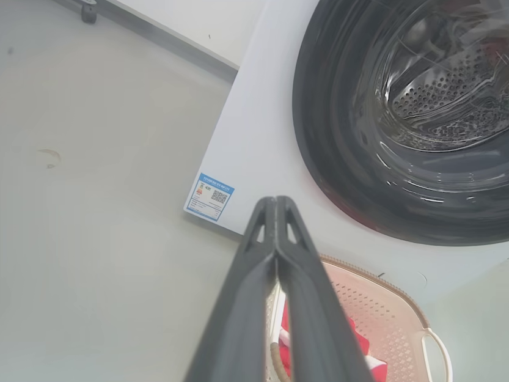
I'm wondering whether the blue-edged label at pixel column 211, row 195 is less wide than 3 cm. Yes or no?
no
